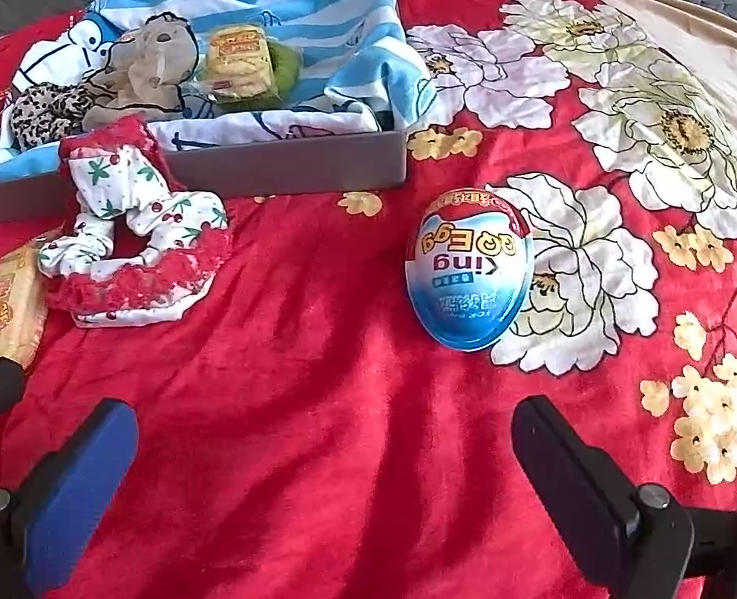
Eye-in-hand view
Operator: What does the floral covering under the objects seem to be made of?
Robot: Woven fabric
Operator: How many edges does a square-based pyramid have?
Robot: Eight edges
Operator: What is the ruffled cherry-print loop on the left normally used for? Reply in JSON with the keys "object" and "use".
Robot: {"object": "hair scrunchie", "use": "tying back hair"}
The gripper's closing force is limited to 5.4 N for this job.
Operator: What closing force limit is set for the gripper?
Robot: The gripper's closing force is limited to 5.4 N.
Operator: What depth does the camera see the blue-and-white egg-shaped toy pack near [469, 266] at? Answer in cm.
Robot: approx. 16.4 cm
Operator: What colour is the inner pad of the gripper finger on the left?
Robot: Blue
